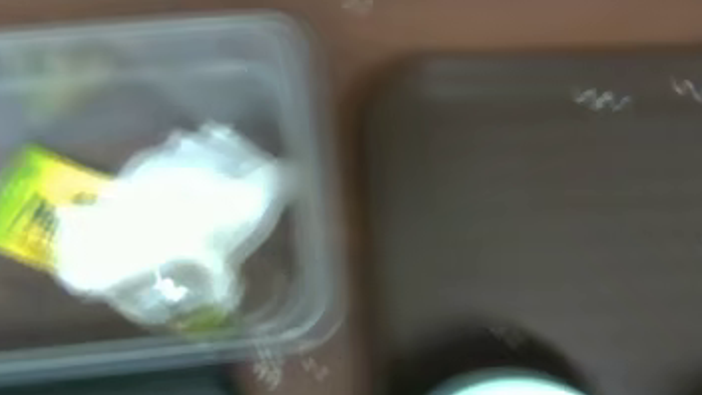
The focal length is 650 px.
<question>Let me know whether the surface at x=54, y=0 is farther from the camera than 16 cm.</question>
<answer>Yep</answer>
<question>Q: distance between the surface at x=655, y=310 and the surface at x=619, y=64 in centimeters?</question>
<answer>About 13.9 cm</answer>
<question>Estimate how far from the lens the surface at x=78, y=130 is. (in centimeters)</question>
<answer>About 34.0 cm</answer>
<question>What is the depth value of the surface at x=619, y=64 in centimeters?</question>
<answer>About 37.8 cm</answer>
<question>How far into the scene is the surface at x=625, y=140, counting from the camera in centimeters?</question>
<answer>About 36.3 cm</answer>
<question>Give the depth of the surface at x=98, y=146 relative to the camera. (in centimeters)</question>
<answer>About 33.8 cm</answer>
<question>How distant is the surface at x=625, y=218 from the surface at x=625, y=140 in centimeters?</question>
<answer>About 4.4 cm</answer>
